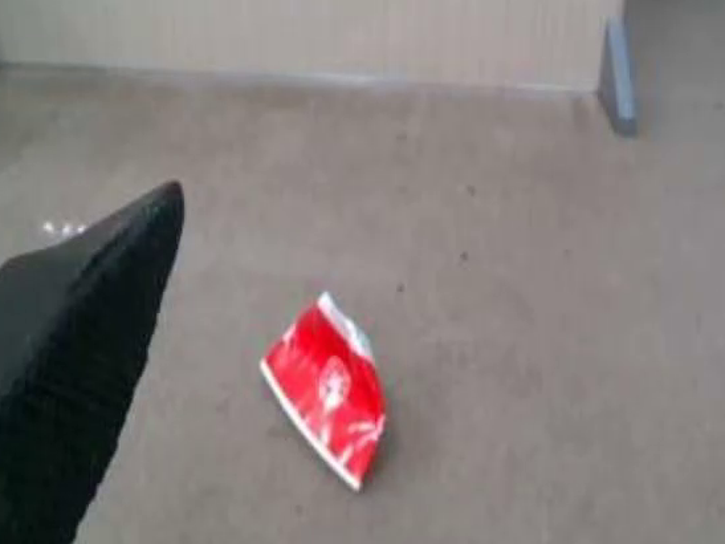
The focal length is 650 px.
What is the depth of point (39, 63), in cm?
127.3
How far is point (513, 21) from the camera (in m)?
1.168
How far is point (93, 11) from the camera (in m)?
1.228
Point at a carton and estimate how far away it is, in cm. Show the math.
Position in the image: (329, 390)
Endpoints: (287, 331), (380, 442)
Size in the image = sqrt((380 - 287)^2 + (442 - 331)^2) = 145 px
True size ≈ 12.9 cm
Depth = focal length * true size / size in the image = 650 * 12.9 / 145 = 57.8 cm
